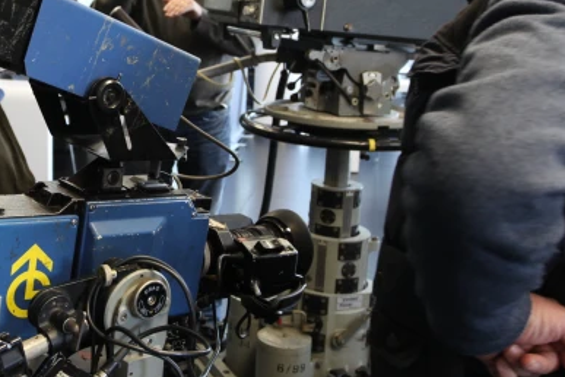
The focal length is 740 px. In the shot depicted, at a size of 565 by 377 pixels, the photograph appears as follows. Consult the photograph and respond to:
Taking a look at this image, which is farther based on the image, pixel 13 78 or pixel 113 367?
pixel 13 78

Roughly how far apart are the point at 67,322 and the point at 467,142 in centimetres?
42

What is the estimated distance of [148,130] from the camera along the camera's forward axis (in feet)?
2.76

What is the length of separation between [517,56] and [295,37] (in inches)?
40.3

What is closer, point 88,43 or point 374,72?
point 88,43

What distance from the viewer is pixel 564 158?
713 mm

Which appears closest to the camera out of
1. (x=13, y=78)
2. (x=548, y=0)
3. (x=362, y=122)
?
(x=548, y=0)

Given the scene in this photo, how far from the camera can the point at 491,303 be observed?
30.3 inches

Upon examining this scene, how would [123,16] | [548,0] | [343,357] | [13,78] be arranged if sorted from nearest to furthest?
1. [548,0]
2. [123,16]
3. [343,357]
4. [13,78]

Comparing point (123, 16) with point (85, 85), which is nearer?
point (85, 85)

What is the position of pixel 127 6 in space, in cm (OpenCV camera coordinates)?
(-52, -61, 243)

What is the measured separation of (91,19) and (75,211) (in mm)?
209

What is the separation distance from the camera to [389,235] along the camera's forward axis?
983mm

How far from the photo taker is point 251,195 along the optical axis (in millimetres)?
4620

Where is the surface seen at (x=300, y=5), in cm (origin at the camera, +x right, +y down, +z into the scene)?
(4, -39, 157)

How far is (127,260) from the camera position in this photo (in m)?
0.79

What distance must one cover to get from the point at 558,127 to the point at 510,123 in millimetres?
41

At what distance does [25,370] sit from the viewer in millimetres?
707

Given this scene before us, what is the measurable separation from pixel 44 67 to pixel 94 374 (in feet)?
1.03

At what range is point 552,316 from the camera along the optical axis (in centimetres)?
85

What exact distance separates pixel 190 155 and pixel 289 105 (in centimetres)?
80

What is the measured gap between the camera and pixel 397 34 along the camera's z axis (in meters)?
1.71

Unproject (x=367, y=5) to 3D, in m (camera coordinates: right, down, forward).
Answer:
(0.19, -0.41, 1.67)
